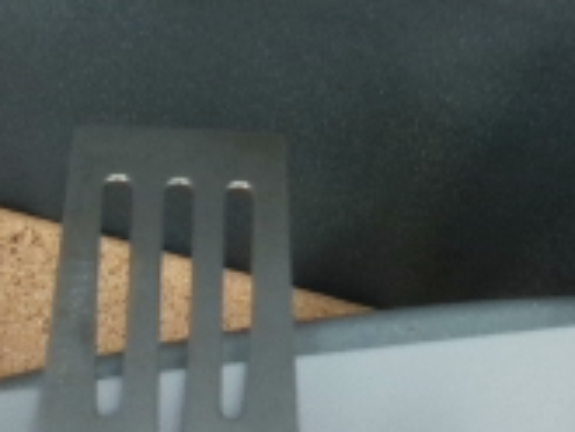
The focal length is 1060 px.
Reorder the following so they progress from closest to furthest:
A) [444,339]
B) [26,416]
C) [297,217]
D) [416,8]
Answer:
[26,416] < [444,339] < [416,8] < [297,217]

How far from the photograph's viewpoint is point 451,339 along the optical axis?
0.197m

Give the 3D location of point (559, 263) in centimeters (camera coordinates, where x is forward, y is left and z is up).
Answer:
(43.5, -11.2, -1.9)

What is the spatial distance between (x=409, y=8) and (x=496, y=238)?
0.133m

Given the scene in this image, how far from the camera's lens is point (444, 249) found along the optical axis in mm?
444

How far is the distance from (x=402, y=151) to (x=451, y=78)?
4.7cm

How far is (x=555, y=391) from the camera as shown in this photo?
194mm

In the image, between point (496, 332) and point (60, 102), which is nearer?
point (496, 332)

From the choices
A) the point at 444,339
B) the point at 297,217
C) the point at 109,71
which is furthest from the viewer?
the point at 297,217

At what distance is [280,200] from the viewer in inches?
8.06

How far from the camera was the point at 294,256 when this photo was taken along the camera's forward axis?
1.555ft

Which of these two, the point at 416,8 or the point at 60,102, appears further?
the point at 60,102

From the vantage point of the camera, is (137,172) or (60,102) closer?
(137,172)

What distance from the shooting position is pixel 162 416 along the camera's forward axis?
0.181 m

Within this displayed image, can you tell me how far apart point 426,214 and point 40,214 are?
17.5cm

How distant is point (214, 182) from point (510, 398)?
6.8 centimetres

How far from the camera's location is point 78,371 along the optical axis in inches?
7.09

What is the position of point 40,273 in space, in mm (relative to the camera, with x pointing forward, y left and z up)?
(460, 105, -24)

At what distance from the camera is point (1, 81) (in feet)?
1.326

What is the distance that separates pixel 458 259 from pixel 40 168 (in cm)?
18.0

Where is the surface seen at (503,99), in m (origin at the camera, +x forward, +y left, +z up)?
(0.353, -0.072, 0.039)

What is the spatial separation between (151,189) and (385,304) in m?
0.308

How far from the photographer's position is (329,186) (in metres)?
0.421
